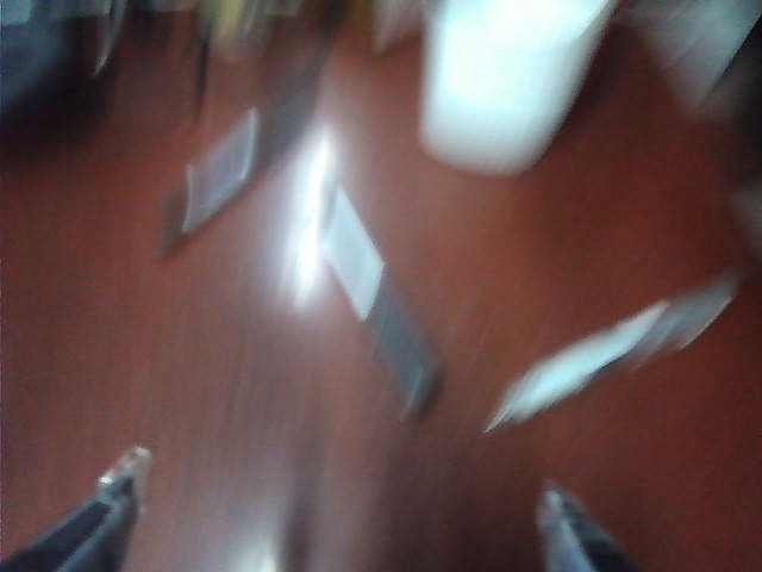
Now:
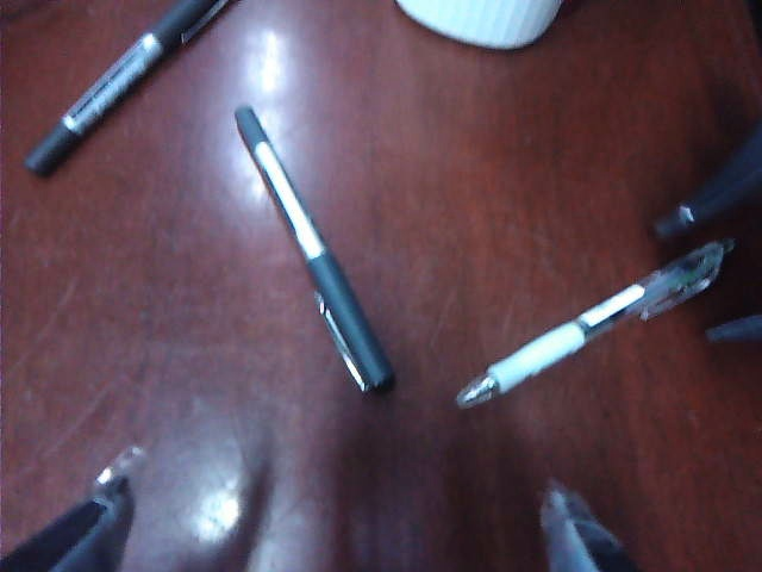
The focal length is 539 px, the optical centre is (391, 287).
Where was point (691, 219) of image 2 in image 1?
moved
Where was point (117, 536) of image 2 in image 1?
on the gripper
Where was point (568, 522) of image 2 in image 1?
on the gripper
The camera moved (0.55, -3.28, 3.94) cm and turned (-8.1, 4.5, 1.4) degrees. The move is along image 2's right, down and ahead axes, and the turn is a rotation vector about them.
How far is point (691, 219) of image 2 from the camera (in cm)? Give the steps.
Match in image 1: it moved, so can't triangulate
Depth ≈ 21.2 cm
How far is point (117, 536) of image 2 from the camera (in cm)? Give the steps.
Match in image 1: it moves with the camera, so can't triangulate
Depth ≈ 8.6 cm
